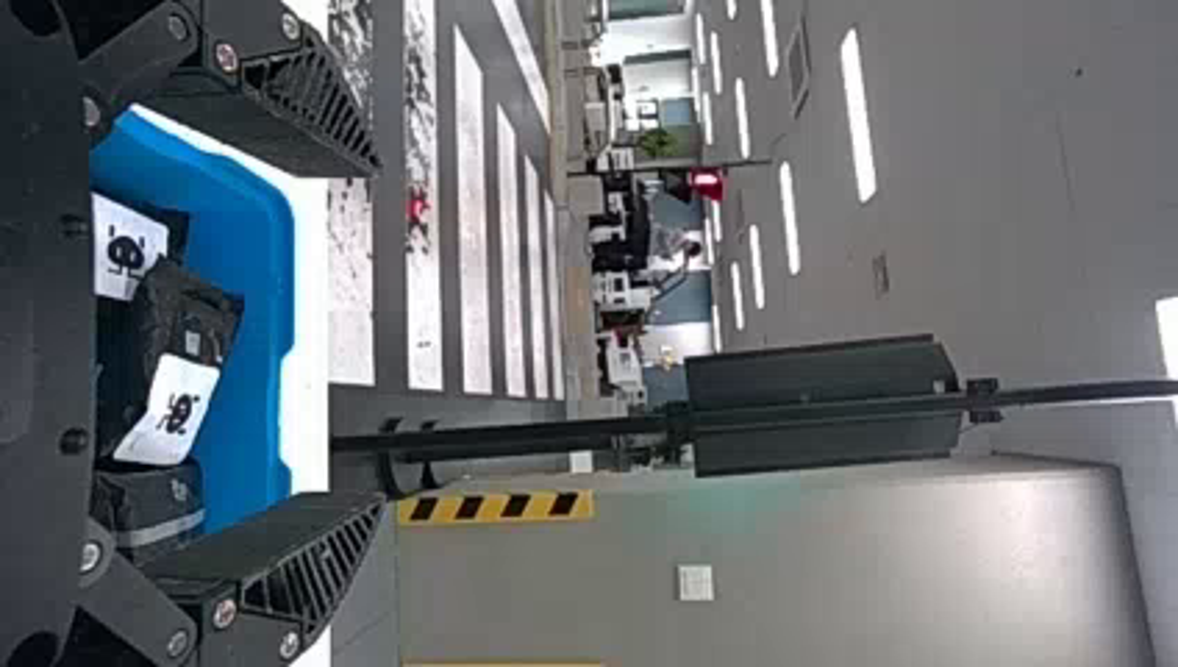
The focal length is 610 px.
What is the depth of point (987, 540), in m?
2.183
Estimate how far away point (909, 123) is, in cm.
358.6
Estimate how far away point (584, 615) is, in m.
2.317
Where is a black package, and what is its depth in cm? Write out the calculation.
Pixel: (162, 362)
Opposite edges: (122, 461), (193, 276)
Apparent span = sqrt((193 - 122)^2 + (461 - 276)^2) = 198 px
Real span ≈ 11.7 cm
Depth = focal length * real span / apparent span = 610 * 11.7 / 198 = 36.0 cm
